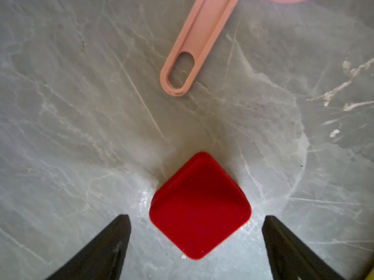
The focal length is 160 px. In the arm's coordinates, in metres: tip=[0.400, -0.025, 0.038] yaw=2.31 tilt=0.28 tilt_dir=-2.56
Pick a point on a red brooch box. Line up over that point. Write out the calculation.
Red brooch box: pixel (200, 208)
Going straight down, the gripper lands at: (193, 210)
Gap right in the picture ~ 0.005 m
Gap up in the picture ~ 0.001 m
Picture right, in the arm's axes = (cos(yaw), sin(yaw)) = (cos(2.31), sin(2.31)) = (-0.674, 0.739)
Picture up, in the arm's axes = (-sin(yaw), cos(yaw)) = (-0.739, -0.674)
Move = gap right * picture right + gap up * picture up = 0.005 * (-0.674, 0.739) + 0.001 * (-0.739, -0.674) = (-0.004, 0.003) m
Target = tip + move = (0.400, -0.025) + (-0.004, 0.003) = (0.396, -0.022) m
Distance to move = sqrt((-0.004)**2 + 0.003**2) = 0.005 m
Lined up before the move (within 0.02 m)? 0.005 < 0.02, so yes
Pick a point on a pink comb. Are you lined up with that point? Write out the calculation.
Pink comb: pixel (194, 48)
Going straight down, the gripper lands at: (193, 210)
Gap right in the picture ~ 0.002 m
Gap up in the picture ~ 0.101 m
Picture right, in the arm's axes = (cos(yaw), sin(yaw)) = (cos(2.31), sin(2.31)) = (-0.674, 0.739)
Picture up, in the arm's axes = (-sin(yaw), cos(yaw)) = (-0.739, -0.674)
Move = gap right * picture right + gap up * picture up = 0.002 * (-0.674, 0.739) + 0.101 * (-0.739, -0.674) = (-0.076, -0.067) m
Target = tip + move = (0.400, -0.025) + (-0.076, -0.067) = (0.324, -0.092) m
Distance to move = sqrt((-0.076)**2 + (-0.067)**2) = 0.101 m
Lined up (within 0.02 m)? 0.101 >= 0.02, so no
